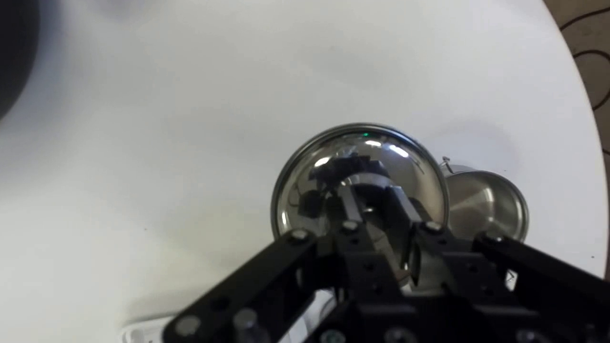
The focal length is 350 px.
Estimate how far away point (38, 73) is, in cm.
27.3
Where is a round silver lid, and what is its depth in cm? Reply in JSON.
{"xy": [360, 153], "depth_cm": 18.7}
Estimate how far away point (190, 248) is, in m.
0.322
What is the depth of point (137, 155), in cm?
29.4
